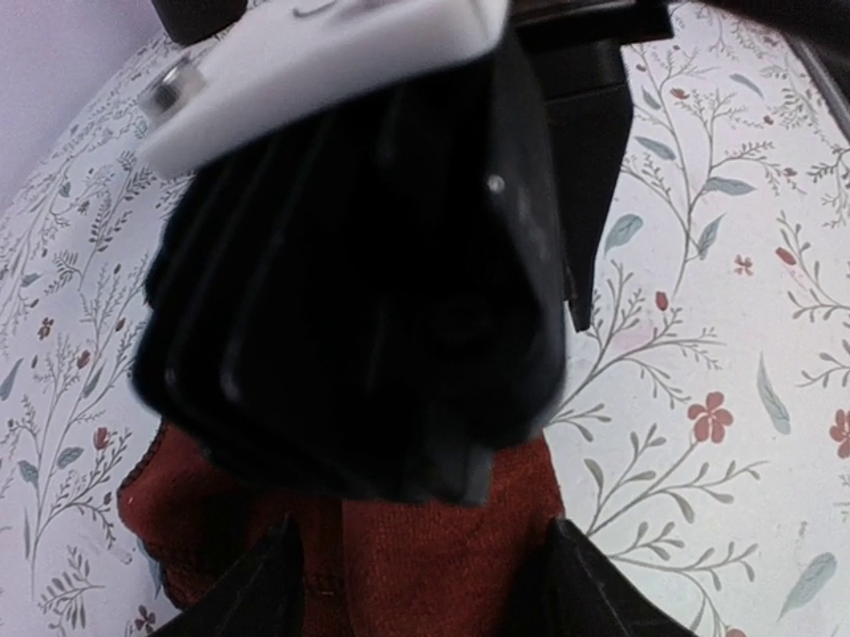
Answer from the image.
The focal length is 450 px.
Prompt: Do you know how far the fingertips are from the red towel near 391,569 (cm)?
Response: 1.1 cm

